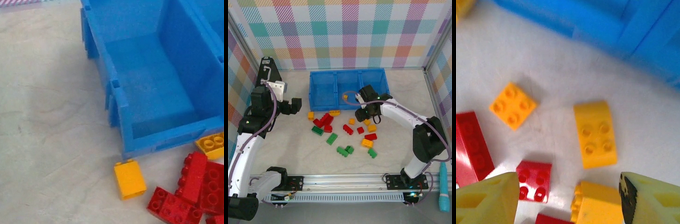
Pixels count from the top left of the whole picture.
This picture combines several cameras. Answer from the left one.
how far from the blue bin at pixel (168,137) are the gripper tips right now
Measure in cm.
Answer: 26.8 centimeters
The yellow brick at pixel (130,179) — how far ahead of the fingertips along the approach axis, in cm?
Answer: 18.9 centimeters
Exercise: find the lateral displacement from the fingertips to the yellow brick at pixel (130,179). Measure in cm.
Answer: Right 2.7 centimeters
